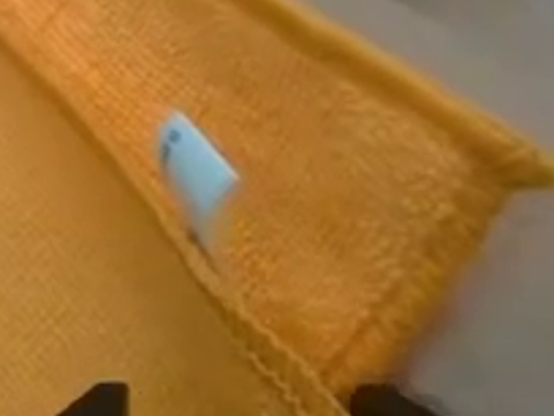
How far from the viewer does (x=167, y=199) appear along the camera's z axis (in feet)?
0.43

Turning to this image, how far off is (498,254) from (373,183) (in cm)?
1.9

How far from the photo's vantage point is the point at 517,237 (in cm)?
11.9

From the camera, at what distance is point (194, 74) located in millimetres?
138

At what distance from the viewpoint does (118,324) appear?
0.13 m

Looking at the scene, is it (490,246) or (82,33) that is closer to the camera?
(490,246)

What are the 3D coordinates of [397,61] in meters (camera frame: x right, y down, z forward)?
(0.017, -0.021, 0.130)

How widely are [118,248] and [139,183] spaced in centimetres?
1.0

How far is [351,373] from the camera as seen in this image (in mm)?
114

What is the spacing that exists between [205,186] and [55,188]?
2.7 centimetres

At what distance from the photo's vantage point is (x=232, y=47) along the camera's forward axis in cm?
13.7

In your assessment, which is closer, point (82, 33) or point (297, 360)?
point (297, 360)

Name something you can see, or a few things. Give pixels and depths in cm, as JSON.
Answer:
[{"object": "small white tag", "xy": [194, 175], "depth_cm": 12.8}]

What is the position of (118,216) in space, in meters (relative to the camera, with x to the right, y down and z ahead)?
(-0.024, 0.001, 0.133)

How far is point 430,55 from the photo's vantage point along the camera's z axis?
0.13 metres

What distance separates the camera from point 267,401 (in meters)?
0.12

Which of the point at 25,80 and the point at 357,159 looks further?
the point at 25,80
